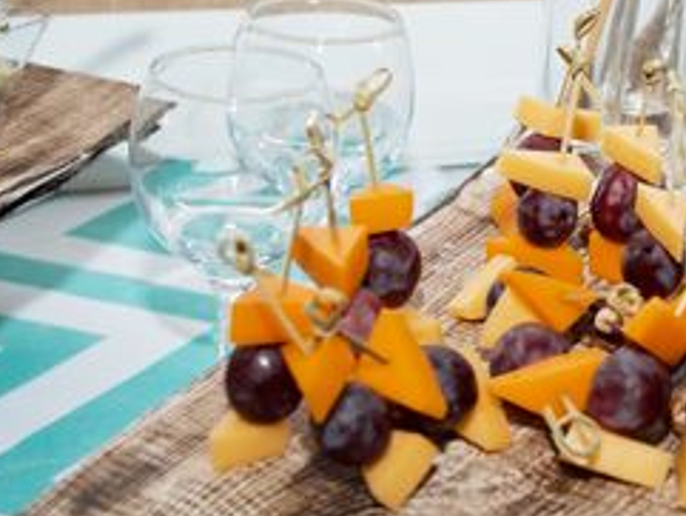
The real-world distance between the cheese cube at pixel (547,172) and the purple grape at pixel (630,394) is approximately 4.5 inches.
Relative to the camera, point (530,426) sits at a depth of 33.3 inches.
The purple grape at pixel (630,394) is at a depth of 32.3 inches.
